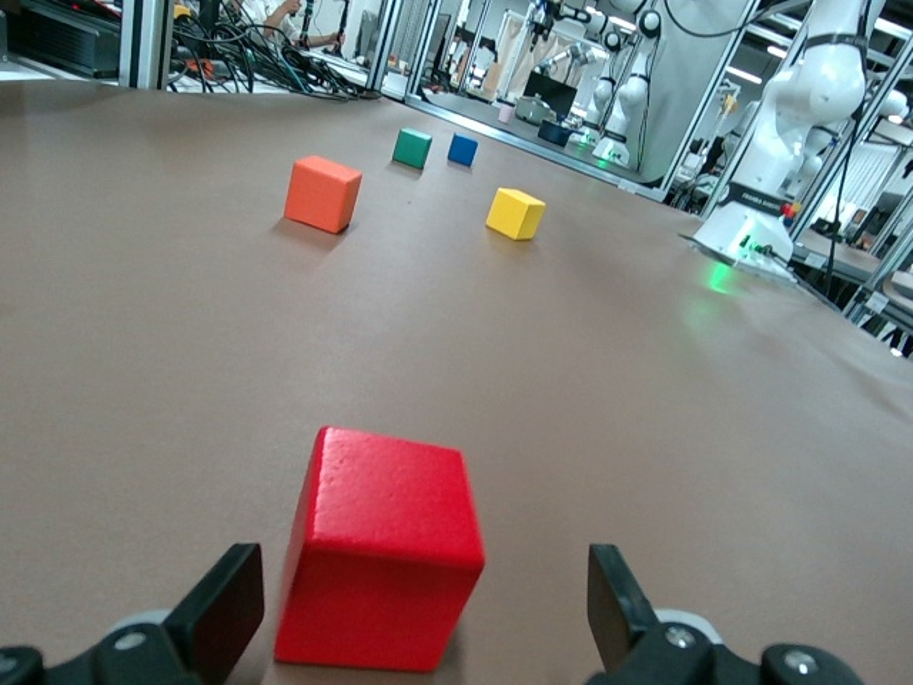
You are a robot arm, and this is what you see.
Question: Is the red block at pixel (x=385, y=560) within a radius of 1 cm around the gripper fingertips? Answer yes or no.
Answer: no

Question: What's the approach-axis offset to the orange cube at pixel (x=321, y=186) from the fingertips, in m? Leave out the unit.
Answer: 0.321

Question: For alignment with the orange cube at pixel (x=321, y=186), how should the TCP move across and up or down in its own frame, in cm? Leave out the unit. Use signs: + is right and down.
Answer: (-10.9, -17.3)

